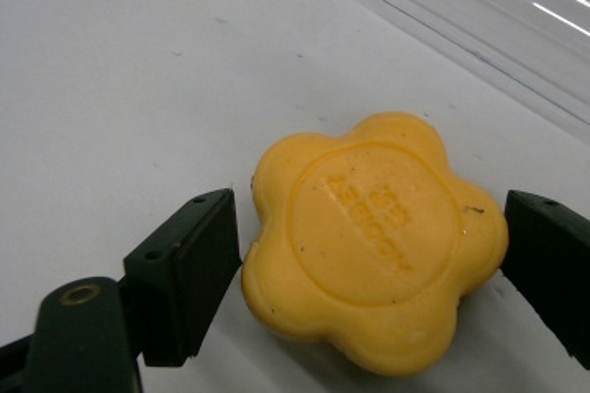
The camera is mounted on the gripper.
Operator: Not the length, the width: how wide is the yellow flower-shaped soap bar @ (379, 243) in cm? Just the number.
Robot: 5.8
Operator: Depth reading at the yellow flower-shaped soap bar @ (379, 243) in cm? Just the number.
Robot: 7.7
